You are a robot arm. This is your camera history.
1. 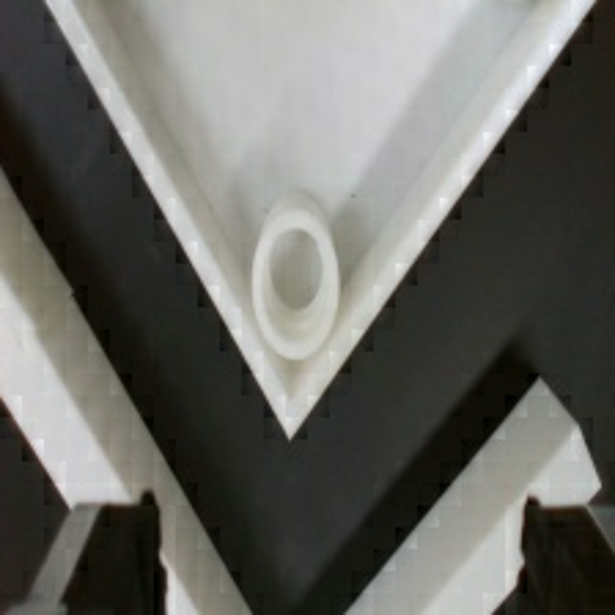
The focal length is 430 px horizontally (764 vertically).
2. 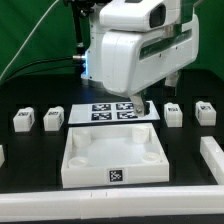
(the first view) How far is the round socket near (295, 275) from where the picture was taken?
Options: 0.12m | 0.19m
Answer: 0.19m
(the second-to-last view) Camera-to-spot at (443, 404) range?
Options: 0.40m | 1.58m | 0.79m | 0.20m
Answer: 0.20m
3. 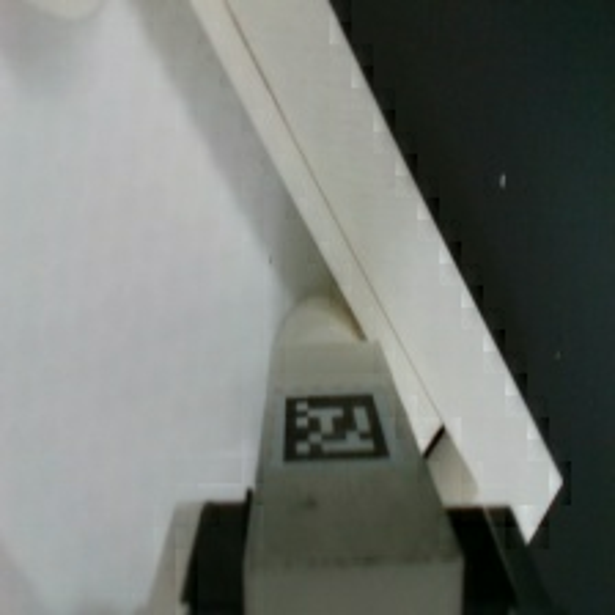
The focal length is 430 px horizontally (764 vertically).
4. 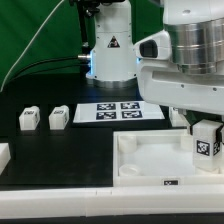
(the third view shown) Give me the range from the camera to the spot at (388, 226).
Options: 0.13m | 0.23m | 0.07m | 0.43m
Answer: 0.13m
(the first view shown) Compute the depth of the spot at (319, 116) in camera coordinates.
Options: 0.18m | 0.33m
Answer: 0.18m
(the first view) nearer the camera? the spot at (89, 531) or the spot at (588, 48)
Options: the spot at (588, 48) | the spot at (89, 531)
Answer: the spot at (89, 531)
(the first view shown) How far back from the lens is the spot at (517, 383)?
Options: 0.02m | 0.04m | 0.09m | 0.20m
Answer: 0.20m
